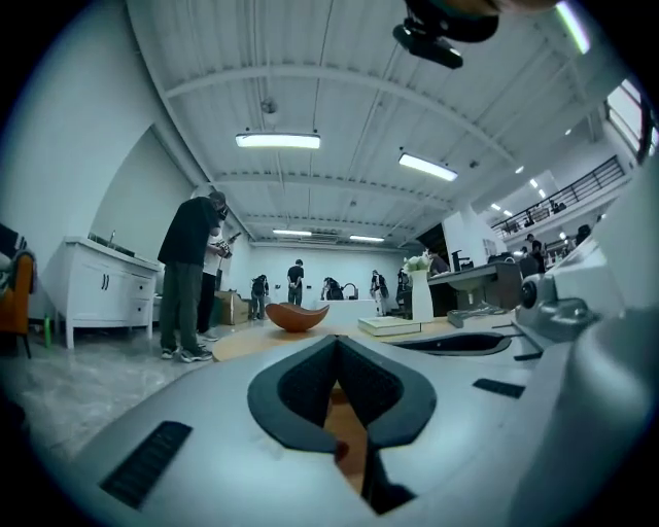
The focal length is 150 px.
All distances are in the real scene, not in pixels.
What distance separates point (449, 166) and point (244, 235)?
5.631 m

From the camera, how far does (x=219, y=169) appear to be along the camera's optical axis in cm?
236.3

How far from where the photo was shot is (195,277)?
99.1 centimetres

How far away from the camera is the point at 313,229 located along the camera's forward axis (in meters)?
4.832

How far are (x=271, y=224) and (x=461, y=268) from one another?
5225mm

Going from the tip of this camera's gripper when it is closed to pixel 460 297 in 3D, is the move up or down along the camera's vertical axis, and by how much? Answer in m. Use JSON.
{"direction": "down", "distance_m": 0.347}

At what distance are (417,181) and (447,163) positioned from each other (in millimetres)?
715

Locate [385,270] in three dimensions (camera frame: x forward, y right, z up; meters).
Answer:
(5.288, 1.827, -0.324)

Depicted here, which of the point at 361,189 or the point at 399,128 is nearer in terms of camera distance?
the point at 399,128

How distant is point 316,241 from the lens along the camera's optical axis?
511.1 cm

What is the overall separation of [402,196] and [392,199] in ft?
1.546

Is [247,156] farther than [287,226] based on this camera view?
No

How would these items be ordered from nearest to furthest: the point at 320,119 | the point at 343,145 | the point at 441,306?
the point at 441,306, the point at 320,119, the point at 343,145

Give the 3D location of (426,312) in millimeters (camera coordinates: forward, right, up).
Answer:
(599, 405, -224)

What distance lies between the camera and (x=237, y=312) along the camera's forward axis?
9.399ft

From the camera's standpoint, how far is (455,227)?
11.440 feet

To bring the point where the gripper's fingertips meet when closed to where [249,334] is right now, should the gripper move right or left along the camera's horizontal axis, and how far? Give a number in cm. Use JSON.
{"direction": "left", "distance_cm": 26.2}

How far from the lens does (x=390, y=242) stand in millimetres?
5236

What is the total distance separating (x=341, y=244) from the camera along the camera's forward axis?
519.2 centimetres

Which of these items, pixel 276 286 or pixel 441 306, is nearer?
pixel 441 306

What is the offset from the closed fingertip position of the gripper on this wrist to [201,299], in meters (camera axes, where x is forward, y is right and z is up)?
(1.282, -1.472, -0.369)

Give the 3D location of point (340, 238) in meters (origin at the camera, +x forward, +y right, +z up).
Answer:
(5.075, 0.225, 0.751)

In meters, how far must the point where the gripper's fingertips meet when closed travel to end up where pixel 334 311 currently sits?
1.714

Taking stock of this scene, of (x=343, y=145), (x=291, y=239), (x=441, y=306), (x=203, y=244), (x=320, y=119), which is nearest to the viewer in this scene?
(x=203, y=244)

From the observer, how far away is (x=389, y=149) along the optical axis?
2.162m

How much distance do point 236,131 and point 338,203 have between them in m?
2.631

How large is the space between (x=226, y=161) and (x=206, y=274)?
7.194 feet
